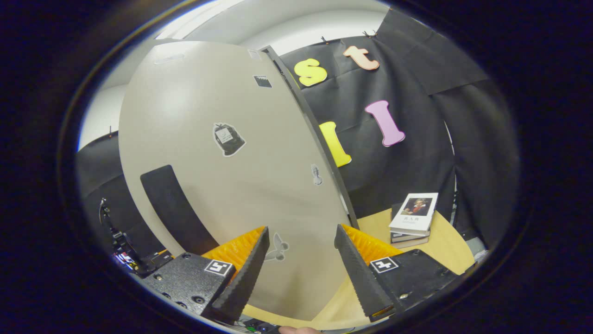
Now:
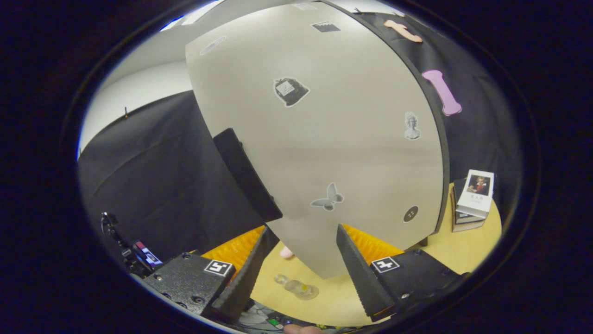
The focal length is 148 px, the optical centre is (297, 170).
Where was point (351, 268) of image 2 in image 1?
on the gripper
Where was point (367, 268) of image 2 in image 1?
on the gripper
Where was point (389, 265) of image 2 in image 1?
on the gripper
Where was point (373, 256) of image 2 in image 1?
on the gripper
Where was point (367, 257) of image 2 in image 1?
on the gripper
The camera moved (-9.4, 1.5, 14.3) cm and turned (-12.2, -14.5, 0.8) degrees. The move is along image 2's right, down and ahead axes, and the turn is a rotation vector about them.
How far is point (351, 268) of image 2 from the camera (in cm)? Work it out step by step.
Same point in image 1: it moves with the camera, so can't triangulate
Estimated depth ≈ 8.7 cm
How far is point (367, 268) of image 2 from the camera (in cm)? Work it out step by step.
Same point in image 1: it moves with the camera, so can't triangulate
Estimated depth ≈ 6.6 cm
